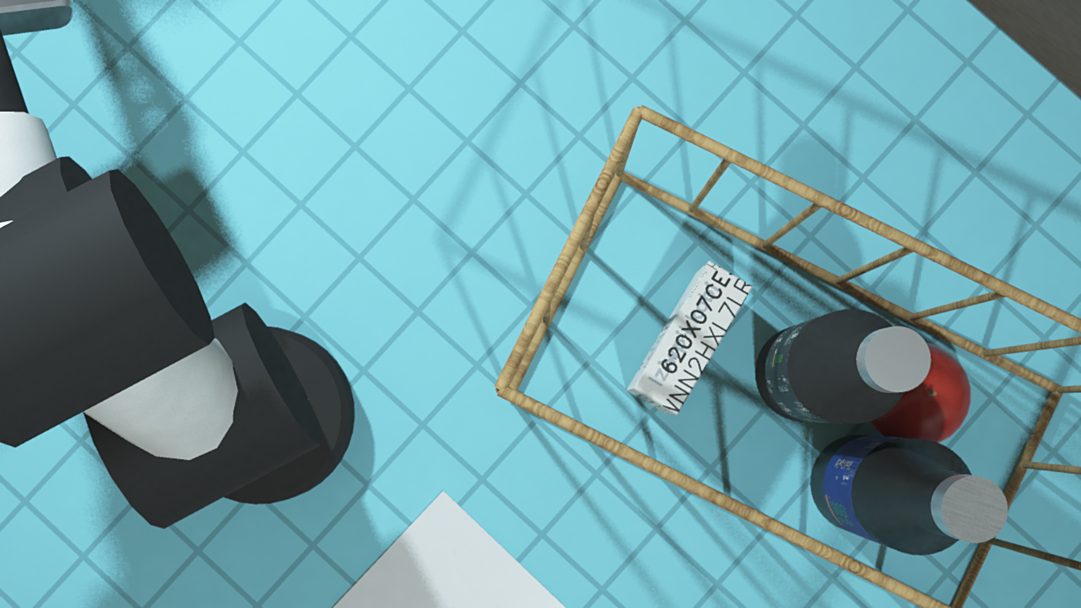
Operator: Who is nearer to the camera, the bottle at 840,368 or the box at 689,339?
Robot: bottle
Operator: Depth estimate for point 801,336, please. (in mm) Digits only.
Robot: 727
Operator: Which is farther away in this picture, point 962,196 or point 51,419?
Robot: point 962,196
